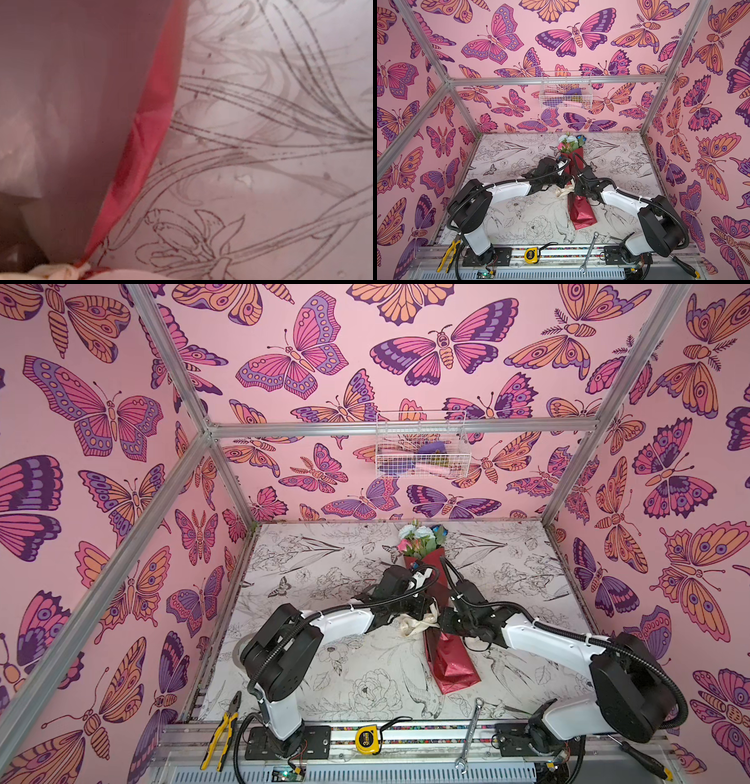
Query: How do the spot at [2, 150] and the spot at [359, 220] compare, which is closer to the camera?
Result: spot at [2, 150]
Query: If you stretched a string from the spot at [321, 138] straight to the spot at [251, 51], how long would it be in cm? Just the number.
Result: 3.7
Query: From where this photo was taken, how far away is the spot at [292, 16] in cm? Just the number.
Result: 14.6
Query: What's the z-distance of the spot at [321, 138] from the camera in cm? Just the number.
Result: 14.1
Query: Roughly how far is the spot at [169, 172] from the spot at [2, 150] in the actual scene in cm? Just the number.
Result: 7.6
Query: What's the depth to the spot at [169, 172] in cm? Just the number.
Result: 14.2
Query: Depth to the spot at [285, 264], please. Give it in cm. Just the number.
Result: 13.7
